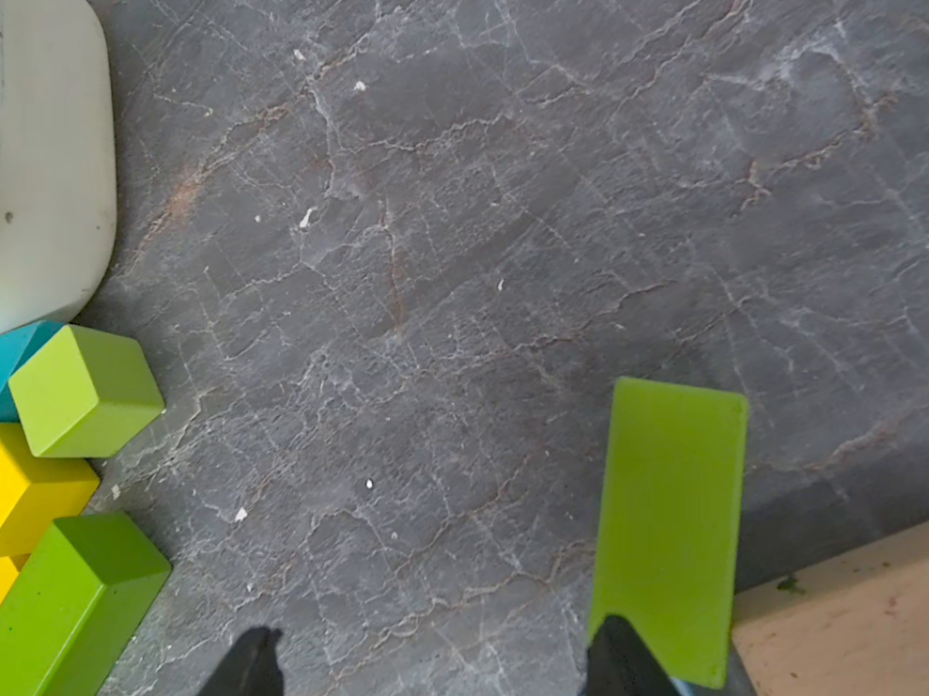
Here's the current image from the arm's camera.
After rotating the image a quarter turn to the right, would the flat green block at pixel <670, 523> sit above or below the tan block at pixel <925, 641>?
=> above
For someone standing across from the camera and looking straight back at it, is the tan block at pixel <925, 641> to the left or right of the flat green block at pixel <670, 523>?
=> left
